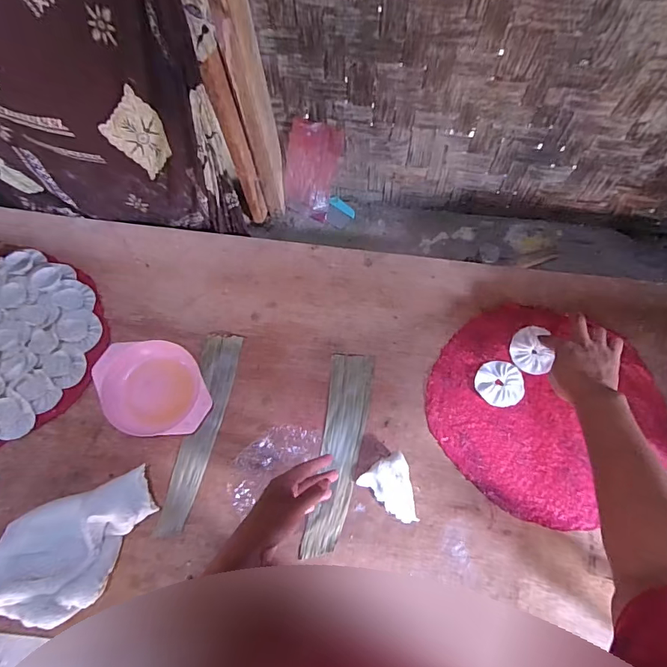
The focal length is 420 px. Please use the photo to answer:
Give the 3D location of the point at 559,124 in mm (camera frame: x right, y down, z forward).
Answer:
(350, -319, 676)

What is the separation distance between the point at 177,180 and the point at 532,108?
1.827 ft

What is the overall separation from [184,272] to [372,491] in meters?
0.486

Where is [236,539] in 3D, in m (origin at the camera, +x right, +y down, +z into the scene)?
(-0.101, 0.216, 0.428)

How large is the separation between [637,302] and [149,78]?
2.553 feet

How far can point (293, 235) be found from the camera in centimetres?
87.8

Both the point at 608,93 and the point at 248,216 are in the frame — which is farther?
the point at 248,216

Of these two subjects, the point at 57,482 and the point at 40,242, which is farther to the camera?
the point at 40,242

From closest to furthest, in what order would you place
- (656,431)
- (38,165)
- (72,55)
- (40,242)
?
(72,55)
(656,431)
(38,165)
(40,242)

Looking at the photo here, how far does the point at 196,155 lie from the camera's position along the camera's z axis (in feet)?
2.061

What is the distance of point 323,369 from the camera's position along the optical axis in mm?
668

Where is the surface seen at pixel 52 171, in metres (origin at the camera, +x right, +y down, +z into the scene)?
(-0.456, -0.260, 0.720)

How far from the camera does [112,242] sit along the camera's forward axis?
2.542ft

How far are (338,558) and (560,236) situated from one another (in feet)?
2.384

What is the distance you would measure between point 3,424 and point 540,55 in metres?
0.922

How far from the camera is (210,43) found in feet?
1.715

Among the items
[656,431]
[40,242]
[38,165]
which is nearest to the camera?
[656,431]

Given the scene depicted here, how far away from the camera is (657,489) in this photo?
384 mm

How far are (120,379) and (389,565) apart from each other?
48.3 centimetres

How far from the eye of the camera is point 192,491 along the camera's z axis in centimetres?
61.0

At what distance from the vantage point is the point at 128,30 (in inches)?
19.62

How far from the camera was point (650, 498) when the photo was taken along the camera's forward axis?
15.09 inches

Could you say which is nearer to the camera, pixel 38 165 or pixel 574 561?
pixel 574 561
